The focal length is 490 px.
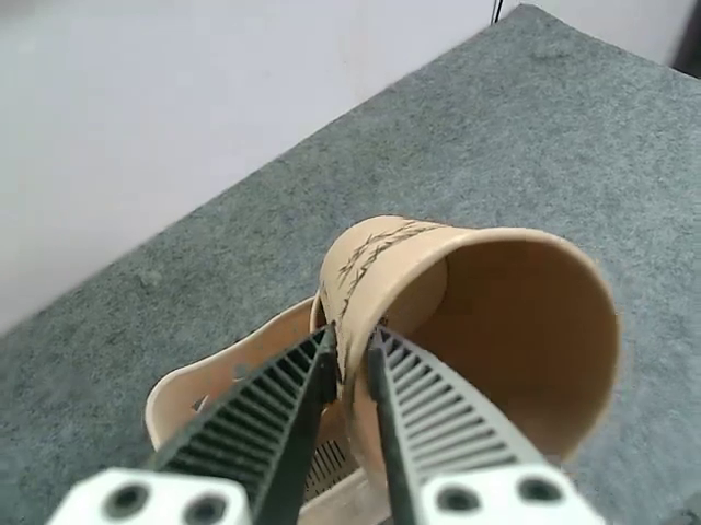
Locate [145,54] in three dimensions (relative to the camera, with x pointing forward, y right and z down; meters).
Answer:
(0.363, -0.149, -0.151)

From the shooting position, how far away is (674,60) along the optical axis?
1.069 meters

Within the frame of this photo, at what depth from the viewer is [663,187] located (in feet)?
1.399

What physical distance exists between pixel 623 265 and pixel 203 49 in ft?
1.212

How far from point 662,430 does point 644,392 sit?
26 mm

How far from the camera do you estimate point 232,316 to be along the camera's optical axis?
0.401m

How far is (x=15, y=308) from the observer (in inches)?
16.27

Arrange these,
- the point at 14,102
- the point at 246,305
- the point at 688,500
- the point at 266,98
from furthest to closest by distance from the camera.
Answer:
1. the point at 266,98
2. the point at 246,305
3. the point at 14,102
4. the point at 688,500

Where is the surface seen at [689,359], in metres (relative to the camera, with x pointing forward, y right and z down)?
(0.340, 0.233, 0.068)

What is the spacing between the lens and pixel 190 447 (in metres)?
0.087

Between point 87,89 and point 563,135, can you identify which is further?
point 563,135

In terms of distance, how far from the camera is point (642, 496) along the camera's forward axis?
29.7cm

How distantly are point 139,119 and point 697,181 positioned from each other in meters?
0.467

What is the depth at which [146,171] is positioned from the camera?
1.374 ft

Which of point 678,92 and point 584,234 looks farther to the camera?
point 678,92

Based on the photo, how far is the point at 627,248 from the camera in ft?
1.297

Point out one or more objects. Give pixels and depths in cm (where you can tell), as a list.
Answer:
- paper cup (482, 329)
- basket (220, 377): 22.1 cm

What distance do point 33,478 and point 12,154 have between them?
226mm
